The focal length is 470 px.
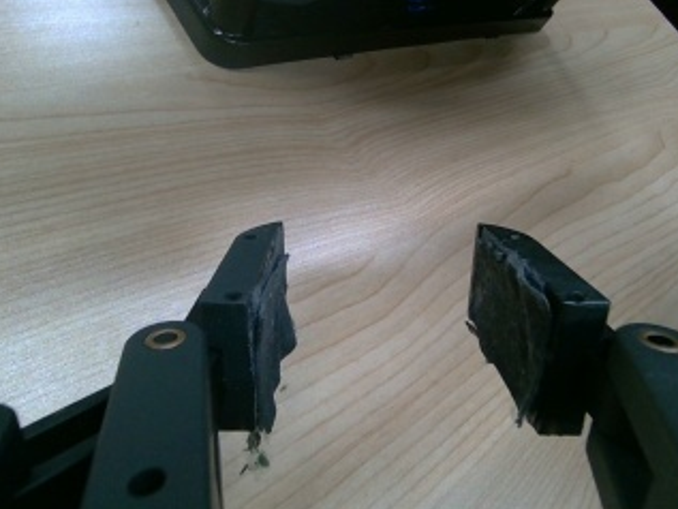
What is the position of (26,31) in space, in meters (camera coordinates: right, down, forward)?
(-0.108, -0.078, 0.159)

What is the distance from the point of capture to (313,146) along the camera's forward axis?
191mm

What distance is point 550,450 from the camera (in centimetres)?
17.2

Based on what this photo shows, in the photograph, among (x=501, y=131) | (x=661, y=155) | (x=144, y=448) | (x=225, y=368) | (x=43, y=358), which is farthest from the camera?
(x=661, y=155)

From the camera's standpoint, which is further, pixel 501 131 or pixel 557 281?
pixel 501 131

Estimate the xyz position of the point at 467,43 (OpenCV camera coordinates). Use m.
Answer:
(0.078, -0.128, 0.282)

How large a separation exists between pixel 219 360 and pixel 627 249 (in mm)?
252

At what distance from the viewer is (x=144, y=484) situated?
4.8cm

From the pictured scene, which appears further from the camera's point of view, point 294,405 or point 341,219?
point 341,219

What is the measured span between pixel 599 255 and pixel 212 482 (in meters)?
0.243

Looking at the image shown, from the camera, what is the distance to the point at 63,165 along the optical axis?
14.3 cm

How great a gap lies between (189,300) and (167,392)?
0.277 feet

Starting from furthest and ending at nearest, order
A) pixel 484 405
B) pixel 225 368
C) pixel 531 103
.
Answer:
pixel 531 103
pixel 484 405
pixel 225 368

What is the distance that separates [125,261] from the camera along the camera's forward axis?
0.138 meters

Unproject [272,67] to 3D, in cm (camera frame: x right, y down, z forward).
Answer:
(-2.9, -8.2, 20.2)

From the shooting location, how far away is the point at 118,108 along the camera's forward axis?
0.160 m

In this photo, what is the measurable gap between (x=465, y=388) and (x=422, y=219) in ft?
0.232

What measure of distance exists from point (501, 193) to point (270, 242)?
6.47 inches

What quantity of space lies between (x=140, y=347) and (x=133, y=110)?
0.402 ft

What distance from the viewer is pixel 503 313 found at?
9.2 centimetres

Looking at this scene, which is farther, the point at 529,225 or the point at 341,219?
the point at 529,225

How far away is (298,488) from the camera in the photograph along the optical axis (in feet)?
0.427

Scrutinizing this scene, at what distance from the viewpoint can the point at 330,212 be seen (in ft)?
0.586
